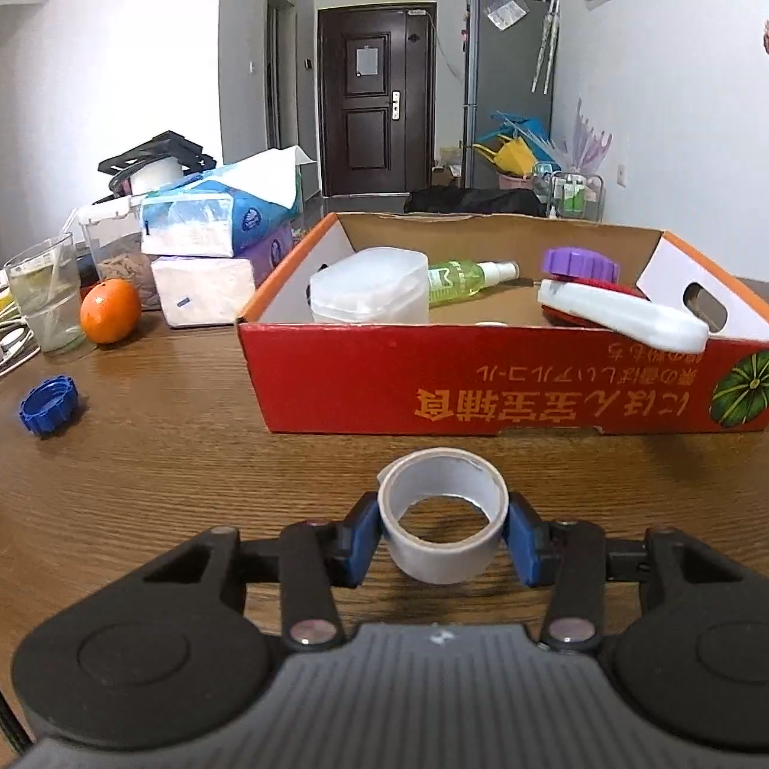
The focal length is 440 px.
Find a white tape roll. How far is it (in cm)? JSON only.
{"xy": [425, 474], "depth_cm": 15.7}
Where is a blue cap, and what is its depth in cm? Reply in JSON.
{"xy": [63, 393], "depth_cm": 23.5}
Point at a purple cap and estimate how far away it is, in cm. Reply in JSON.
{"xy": [576, 262], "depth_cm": 27.4}
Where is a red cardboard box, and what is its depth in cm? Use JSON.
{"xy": [451, 375], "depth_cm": 21.4}
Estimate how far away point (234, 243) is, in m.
0.305
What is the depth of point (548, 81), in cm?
227.7
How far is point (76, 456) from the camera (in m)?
0.212
